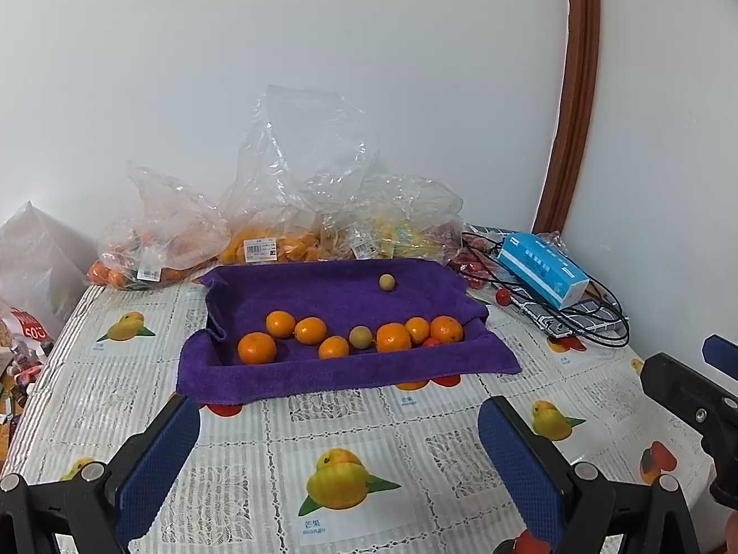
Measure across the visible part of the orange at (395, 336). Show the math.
Actual span ≈ 3.8 cm
Opposite edges: (375, 340), (409, 334)
Span in the image = sqrt((409 - 375)^2 + (340 - 334)^2) = 35 px
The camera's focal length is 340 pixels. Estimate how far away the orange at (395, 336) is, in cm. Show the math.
Distance = focal length * actual span / span in the image = 340 * 3.8 / 35 = 36.9 cm
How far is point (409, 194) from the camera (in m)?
0.436
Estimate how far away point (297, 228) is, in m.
0.538
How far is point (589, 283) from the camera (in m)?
0.575
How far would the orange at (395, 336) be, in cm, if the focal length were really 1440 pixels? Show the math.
Distance = focal length * actual span / span in the image = 1440 * 3.8 / 35 = 156.3 cm
